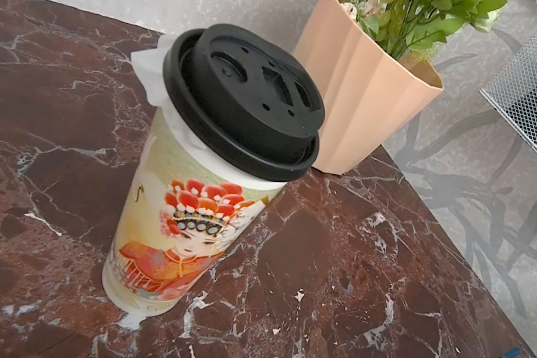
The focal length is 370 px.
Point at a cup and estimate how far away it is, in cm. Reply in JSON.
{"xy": [234, 142], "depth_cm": 16.1}
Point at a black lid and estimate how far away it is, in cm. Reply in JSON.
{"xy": [245, 96], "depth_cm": 16.7}
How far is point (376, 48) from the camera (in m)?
0.410
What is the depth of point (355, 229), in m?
0.509
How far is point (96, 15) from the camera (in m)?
0.456
